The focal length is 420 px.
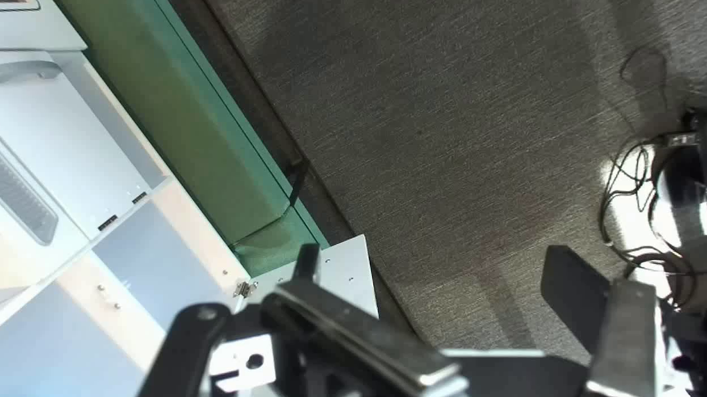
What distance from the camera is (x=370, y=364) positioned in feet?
0.263

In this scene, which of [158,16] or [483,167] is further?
[483,167]

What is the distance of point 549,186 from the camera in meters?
1.289

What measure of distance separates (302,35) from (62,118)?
726mm

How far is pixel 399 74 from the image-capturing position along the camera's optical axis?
1.172m

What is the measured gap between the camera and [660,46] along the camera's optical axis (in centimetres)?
113.3

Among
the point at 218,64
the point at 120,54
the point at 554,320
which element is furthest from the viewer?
the point at 554,320

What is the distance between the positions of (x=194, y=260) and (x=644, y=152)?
4.196 ft

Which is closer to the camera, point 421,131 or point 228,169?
point 228,169

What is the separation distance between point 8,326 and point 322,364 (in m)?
0.519

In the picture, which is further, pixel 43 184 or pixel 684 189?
pixel 684 189

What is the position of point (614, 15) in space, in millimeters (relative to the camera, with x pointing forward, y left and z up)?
(1108, -693, 488)

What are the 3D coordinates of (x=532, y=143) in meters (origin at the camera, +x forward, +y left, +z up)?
(1.241, -0.533, 0.163)

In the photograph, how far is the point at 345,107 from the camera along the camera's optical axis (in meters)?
1.205

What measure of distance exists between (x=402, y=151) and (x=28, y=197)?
962 millimetres

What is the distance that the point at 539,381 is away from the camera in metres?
0.084

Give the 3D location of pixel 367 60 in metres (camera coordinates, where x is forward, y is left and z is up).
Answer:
(1.159, -0.039, 0.382)

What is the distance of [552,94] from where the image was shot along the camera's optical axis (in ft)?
3.893

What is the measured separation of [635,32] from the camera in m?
1.121

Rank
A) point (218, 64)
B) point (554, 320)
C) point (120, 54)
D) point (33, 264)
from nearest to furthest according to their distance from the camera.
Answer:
point (33, 264), point (120, 54), point (218, 64), point (554, 320)

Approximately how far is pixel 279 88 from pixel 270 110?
6.9 cm

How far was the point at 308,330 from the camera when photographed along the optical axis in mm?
95

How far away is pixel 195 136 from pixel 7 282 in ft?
1.295
